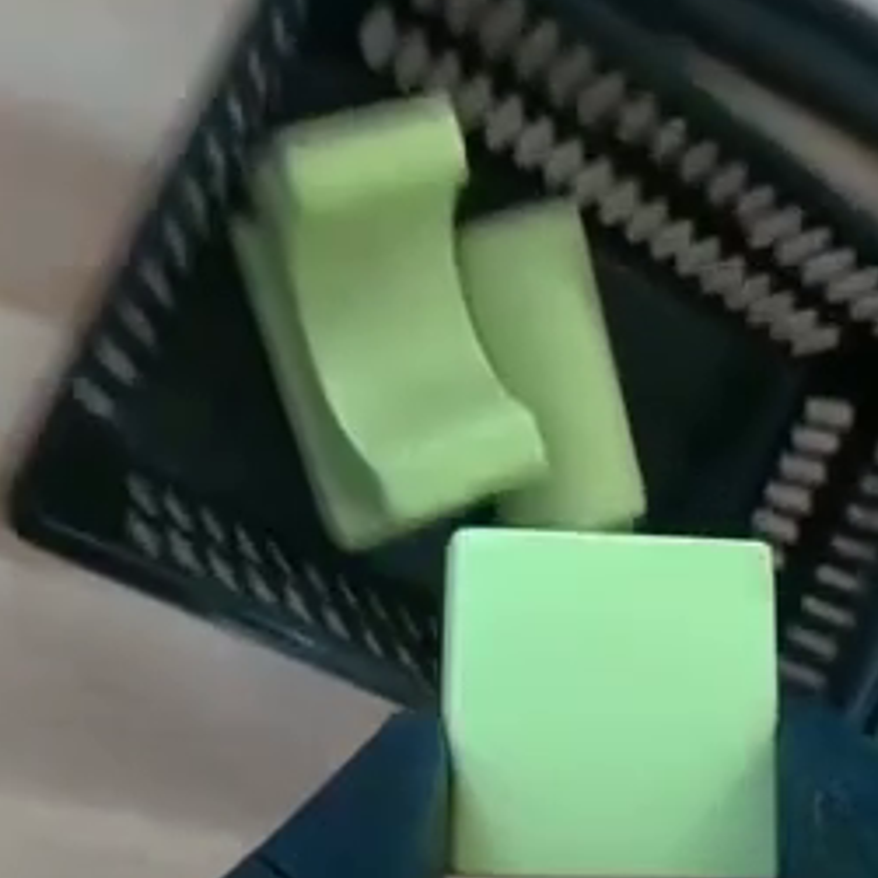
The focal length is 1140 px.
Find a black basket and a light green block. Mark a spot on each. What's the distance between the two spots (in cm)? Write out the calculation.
Black basket: at (809, 355), depth ≈ 25.0 cm
Light green block: at (610, 652), depth ≈ 10.0 cm
Gap in the image plane ≈ 8.1 cm
Depth gap = 25.0 − 10.0 = 15.0 cm
Straight-line distance = √(gap in the image plane² + depth gap²) = √(8.1² + 15.0²) = 17.0 cm
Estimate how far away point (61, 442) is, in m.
0.163
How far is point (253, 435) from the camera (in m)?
0.220
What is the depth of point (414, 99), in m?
0.214
